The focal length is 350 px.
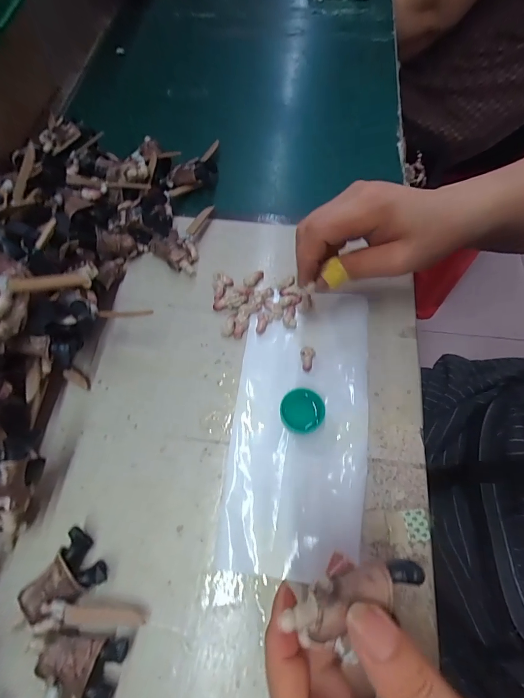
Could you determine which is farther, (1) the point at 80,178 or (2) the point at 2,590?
(1) the point at 80,178

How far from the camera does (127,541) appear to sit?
0.756 ft

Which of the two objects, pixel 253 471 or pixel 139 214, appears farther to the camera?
pixel 139 214

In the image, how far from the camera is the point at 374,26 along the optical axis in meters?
0.47

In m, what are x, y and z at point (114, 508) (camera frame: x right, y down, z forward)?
(-0.102, 0.109, 0.239)

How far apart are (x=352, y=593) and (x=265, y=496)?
0.10m

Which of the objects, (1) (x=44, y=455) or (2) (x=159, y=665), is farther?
(1) (x=44, y=455)

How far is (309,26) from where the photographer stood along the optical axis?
0.48 metres

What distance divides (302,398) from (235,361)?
2.51 inches

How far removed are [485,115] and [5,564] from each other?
86.5 centimetres

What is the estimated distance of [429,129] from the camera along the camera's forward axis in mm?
627

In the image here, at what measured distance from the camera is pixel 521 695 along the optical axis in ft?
0.91

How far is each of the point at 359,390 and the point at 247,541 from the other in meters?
0.13

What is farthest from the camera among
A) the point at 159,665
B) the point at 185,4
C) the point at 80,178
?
the point at 185,4

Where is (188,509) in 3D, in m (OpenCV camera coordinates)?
(-0.051, 0.110, 0.239)

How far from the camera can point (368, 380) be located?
27.2 centimetres

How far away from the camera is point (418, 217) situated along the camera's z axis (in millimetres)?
221

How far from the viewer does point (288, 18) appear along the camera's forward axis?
0.49 m

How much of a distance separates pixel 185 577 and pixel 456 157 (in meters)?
0.78

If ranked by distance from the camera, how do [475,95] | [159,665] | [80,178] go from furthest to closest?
[475,95] → [80,178] → [159,665]

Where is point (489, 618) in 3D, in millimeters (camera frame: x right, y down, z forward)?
(192, 228, 293)

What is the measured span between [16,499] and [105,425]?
72mm

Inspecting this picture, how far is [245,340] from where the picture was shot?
28.8 cm
